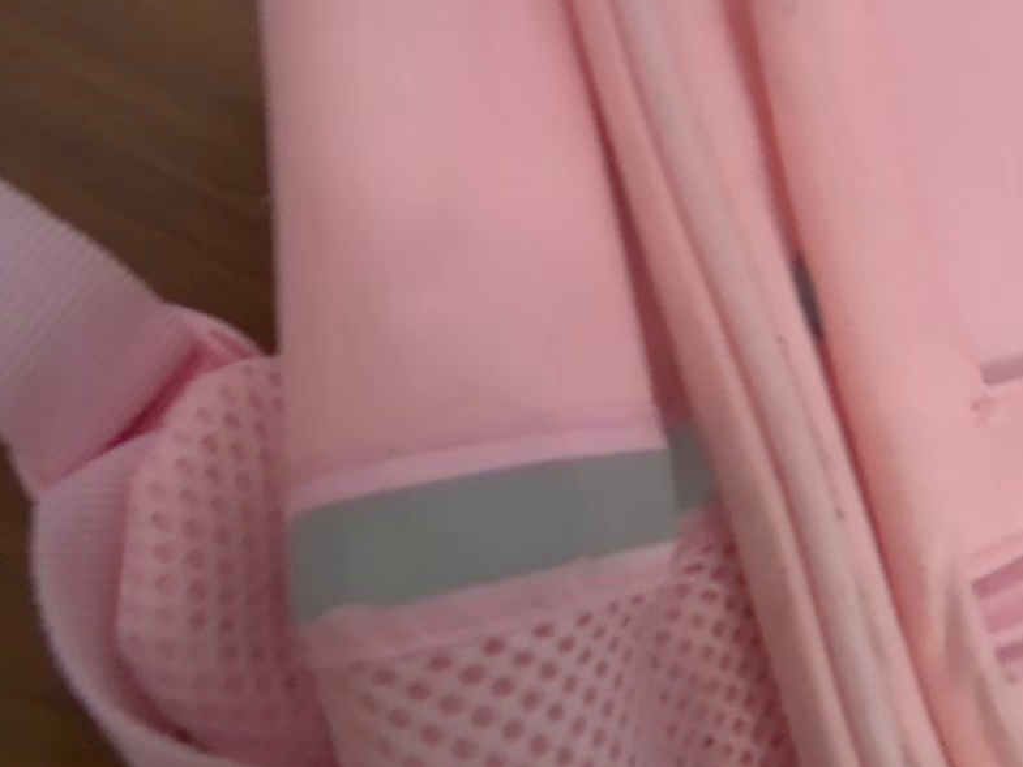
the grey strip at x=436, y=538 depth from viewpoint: 9.1 centimeters
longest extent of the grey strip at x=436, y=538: 5.0 centimeters
